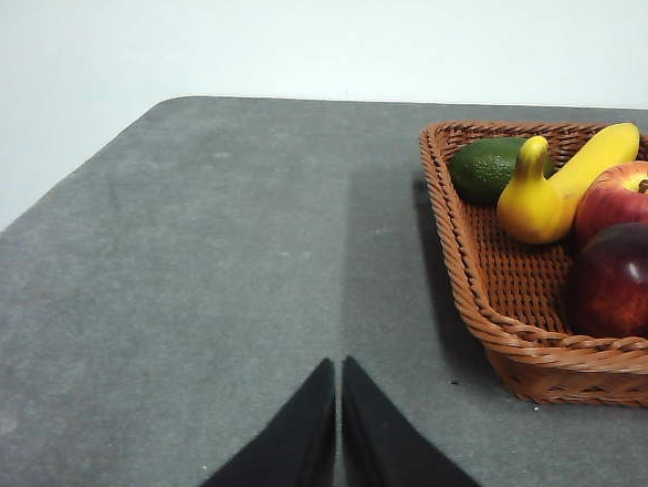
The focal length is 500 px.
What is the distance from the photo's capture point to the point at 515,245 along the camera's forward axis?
1.212ft

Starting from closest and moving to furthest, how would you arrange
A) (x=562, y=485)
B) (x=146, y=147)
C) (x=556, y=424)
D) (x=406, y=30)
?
(x=562, y=485) → (x=556, y=424) → (x=146, y=147) → (x=406, y=30)

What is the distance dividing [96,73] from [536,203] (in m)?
0.625

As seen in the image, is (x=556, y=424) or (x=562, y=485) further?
(x=556, y=424)

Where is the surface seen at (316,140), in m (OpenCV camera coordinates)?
(-0.008, -0.120, 0.585)

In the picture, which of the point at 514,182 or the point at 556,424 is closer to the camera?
the point at 556,424

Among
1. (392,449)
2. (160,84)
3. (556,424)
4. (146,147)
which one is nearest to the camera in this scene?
(392,449)

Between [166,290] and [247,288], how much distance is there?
0.054 meters

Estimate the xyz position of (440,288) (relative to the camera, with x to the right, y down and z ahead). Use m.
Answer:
(0.080, 0.031, 0.341)

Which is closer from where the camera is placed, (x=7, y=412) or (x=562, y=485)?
(x=562, y=485)

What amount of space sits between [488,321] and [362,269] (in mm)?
147

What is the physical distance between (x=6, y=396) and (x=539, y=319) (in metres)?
0.299

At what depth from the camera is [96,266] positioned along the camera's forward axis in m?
0.365

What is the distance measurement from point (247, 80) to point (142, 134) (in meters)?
0.174

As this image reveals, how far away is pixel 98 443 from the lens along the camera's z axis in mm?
241

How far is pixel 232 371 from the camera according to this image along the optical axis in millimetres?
279

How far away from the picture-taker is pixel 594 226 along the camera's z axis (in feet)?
1.050

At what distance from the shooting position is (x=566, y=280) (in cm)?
27.5

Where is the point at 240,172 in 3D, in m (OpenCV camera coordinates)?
(-0.083, -0.071, 0.504)

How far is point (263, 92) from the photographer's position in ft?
2.315

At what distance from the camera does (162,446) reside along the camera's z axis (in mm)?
239

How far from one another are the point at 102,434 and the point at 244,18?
56.2 cm

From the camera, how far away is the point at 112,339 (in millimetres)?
301
